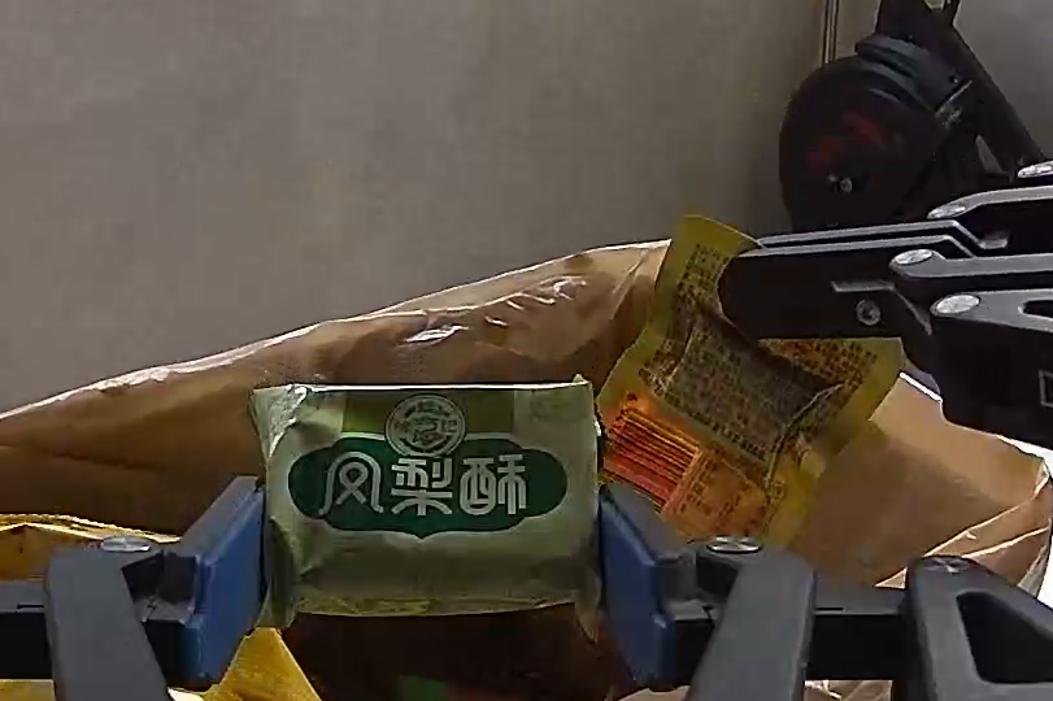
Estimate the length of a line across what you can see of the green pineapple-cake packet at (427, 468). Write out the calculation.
Actual size ≈ 3.5 cm
Opposite edges: (425, 387), (431, 617)
Size in the image = sqrt((431 - 425)^2 + (617 - 387)^2) = 230 px
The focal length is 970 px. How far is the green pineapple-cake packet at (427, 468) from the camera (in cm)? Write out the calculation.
Distance from the camera = focal length * actual size / size in the image = 970 * 3.5 / 230 = 14.8 cm
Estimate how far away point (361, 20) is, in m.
1.45
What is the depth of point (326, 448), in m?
0.14
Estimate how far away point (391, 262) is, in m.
1.60
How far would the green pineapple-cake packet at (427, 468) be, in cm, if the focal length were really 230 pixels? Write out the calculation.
Distance from the camera = focal length * actual size / size in the image = 230 * 3.5 / 230 = 3.5 cm
